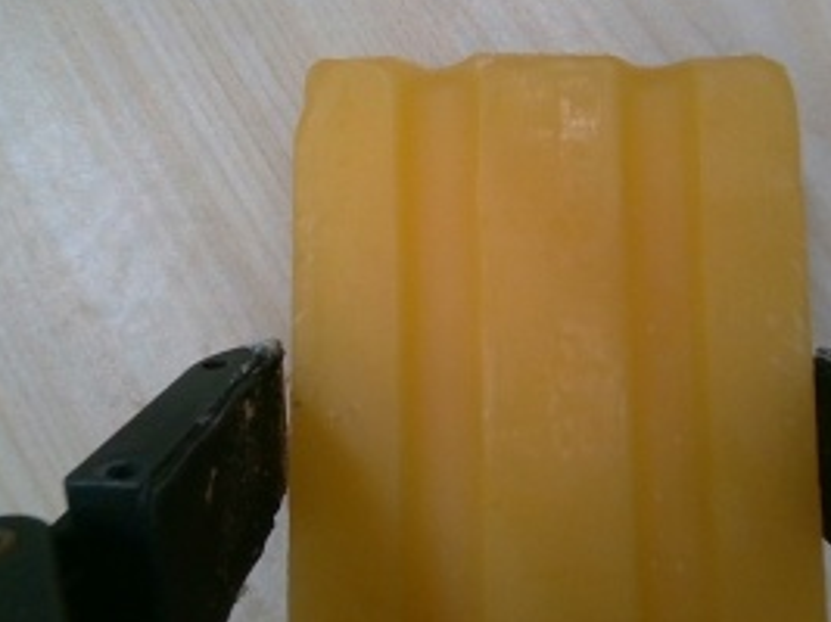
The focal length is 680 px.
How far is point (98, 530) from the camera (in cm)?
6.1
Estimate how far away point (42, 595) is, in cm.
5.4
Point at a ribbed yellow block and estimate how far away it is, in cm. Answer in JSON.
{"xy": [555, 499], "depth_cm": 7.5}
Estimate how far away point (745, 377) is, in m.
0.076
